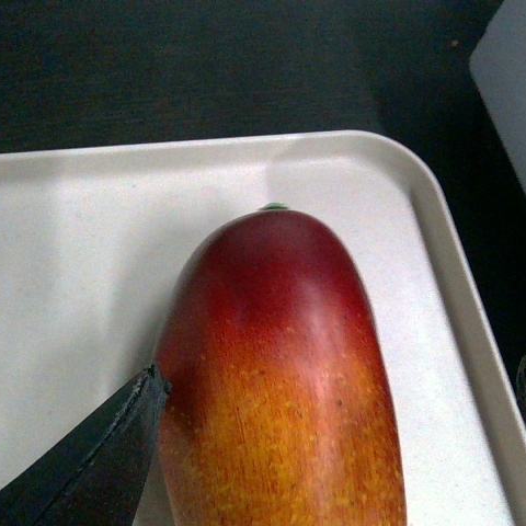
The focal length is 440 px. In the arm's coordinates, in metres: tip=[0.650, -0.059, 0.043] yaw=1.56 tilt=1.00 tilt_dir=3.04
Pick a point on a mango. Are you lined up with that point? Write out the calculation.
Mango: pixel (283, 372)
Where the gripper would land, going straight down: (338, 372)
Offset right in the image: about -0.013 m
Offset up in the image: about -0.001 m
Image right, in the arm's axes = (cos(yaw), sin(yaw)) = (cos(1.56), sin(1.56)) = (0.011, 1.000)
Image up, in the arm's axes = (-sin(yaw), cos(yaw)) = (-1.000, 0.011)
Move = offset right * image right + offset up * image up = -0.013 * (0.011, 1.000) + (-0.001) * (-1.000, 0.011) = (0.001, -0.013) m
Target = tip + move = (0.650, -0.059) + (0.001, -0.013) = (0.651, -0.072) m
Distance to move = sqrt(0.001^2 + (-0.013)^2) = 0.013 m
Lined up (within 0.02 m)? 0.013 < 0.02, so yes
